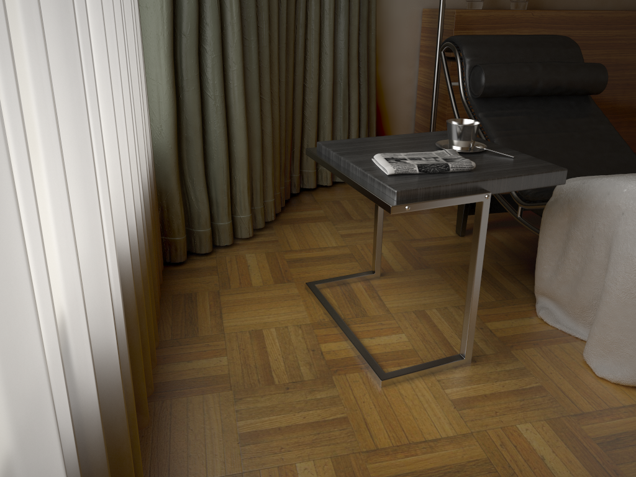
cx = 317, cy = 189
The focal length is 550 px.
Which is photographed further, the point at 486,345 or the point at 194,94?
the point at 194,94

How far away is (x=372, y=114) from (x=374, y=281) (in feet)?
4.40

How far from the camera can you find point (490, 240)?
2.28 meters

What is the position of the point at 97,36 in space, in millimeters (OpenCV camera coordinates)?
(-376, -260, 935)

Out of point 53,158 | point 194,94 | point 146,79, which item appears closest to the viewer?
point 53,158

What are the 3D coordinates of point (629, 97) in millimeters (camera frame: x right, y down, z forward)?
(1804, -533, 3178)

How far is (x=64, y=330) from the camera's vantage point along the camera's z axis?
618 millimetres

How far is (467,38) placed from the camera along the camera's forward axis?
7.55 ft

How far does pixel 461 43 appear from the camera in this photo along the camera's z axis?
2.28 m

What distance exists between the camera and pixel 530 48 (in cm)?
231

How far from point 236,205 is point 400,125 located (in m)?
1.54

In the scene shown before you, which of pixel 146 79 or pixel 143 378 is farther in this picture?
pixel 146 79

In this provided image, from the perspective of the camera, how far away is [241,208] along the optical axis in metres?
2.18

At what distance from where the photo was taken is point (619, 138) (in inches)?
84.8

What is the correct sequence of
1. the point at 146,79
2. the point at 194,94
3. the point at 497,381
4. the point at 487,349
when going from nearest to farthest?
the point at 497,381 → the point at 487,349 → the point at 146,79 → the point at 194,94

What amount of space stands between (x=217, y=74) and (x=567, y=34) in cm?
203

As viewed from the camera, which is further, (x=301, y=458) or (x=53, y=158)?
(x=301, y=458)

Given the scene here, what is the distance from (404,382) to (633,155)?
135 centimetres

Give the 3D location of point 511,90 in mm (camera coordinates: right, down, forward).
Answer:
(758, -387, 2149)

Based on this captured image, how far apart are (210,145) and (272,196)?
441 millimetres

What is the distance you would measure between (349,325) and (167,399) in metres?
0.57

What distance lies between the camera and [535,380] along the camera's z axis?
1429 mm

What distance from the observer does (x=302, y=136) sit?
2734mm
